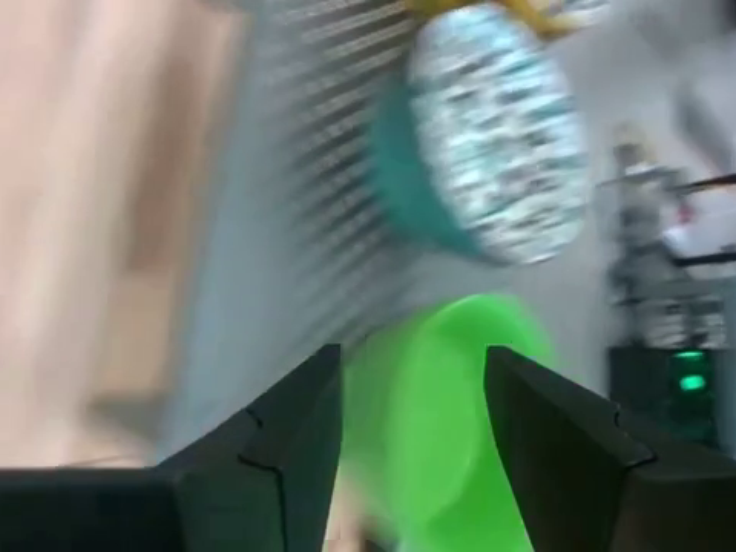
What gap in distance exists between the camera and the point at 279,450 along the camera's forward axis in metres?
0.062

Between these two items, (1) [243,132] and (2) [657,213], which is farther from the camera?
(2) [657,213]

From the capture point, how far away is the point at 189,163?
0.343 metres

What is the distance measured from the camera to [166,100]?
1.104 ft

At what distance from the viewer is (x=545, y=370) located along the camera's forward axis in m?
0.090

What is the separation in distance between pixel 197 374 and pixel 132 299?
2.53 inches

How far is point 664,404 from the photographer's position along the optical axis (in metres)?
2.413

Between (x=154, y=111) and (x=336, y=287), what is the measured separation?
185 millimetres

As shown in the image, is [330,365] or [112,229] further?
[112,229]

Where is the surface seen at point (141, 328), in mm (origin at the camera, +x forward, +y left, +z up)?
(310, 142, -33)

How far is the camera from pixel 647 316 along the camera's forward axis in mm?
2877

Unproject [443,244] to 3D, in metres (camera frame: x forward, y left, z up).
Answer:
(0.222, -0.034, 0.014)

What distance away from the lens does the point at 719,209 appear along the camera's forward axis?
11.547 feet

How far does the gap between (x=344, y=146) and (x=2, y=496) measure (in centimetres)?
42.4

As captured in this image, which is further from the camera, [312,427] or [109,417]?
[109,417]

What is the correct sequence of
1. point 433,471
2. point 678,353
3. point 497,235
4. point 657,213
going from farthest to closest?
point 657,213 → point 678,353 → point 433,471 → point 497,235

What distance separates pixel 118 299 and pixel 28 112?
0.118m

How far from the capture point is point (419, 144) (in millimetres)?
187

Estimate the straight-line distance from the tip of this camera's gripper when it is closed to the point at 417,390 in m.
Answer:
0.156

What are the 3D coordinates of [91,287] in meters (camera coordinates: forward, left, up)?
(0.294, 0.165, -0.007)

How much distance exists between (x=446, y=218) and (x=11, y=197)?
24.1 cm

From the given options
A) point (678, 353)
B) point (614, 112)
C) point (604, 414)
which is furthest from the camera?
point (614, 112)

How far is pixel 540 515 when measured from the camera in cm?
8.0

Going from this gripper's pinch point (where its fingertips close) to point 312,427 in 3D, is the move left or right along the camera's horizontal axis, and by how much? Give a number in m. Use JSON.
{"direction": "left", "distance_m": 0.019}

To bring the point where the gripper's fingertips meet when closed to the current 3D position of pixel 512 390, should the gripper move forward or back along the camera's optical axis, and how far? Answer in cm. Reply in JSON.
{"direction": "back", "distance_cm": 2.0}

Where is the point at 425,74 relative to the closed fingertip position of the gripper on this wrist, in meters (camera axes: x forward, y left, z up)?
(0.076, -0.011, 0.095)

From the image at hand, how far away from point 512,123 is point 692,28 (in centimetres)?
498.0
